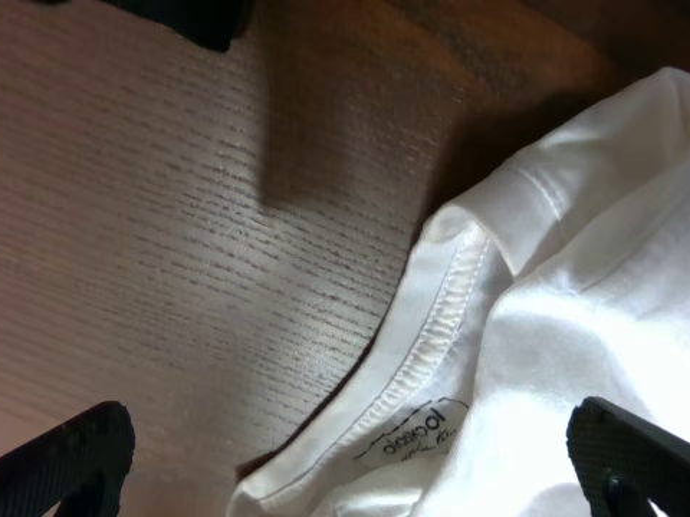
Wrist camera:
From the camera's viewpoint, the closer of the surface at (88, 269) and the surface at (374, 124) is the surface at (374, 124).
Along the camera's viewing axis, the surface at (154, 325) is 16.3 cm out.
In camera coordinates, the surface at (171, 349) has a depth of 16.8 cm.
